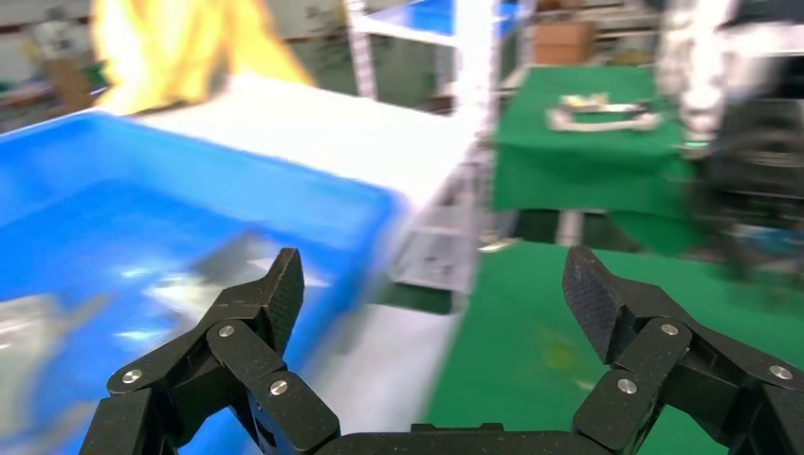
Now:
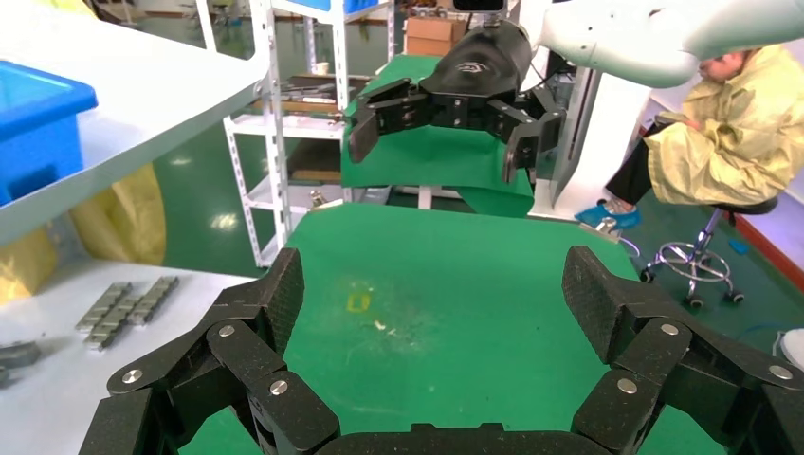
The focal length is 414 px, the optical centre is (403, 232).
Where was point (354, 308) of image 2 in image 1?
[555, 364]
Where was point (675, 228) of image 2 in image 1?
out of view
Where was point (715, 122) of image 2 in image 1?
out of view
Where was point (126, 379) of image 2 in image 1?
on the gripper
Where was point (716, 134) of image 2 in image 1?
out of view
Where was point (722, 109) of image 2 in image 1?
out of view
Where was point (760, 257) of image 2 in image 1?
out of view
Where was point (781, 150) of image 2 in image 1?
out of view
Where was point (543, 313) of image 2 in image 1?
hidden
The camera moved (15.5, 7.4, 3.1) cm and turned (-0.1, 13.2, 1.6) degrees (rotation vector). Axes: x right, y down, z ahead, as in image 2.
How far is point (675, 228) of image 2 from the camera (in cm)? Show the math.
Match in image 1: out of view, so can't triangulate
Estimated depth ≈ 235.9 cm
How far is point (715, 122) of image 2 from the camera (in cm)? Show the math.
Match in image 1: out of view, so can't triangulate
Estimated depth ≈ 142.7 cm
